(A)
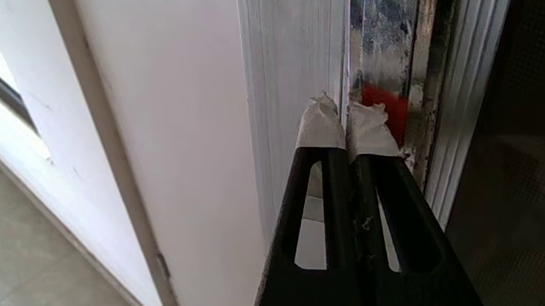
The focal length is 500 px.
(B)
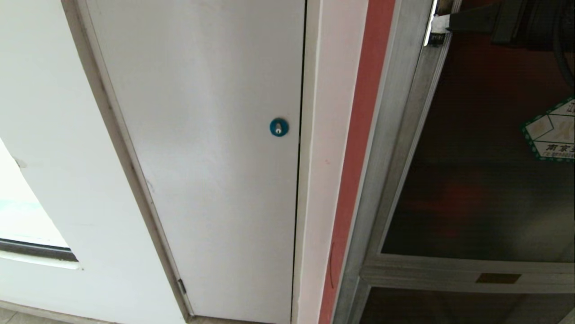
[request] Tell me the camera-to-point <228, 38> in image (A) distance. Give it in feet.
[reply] 1.6
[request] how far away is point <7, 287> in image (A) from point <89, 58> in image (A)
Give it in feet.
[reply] 4.2
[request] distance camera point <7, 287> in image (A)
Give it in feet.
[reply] 5.7
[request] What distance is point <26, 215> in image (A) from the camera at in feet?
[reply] 6.4
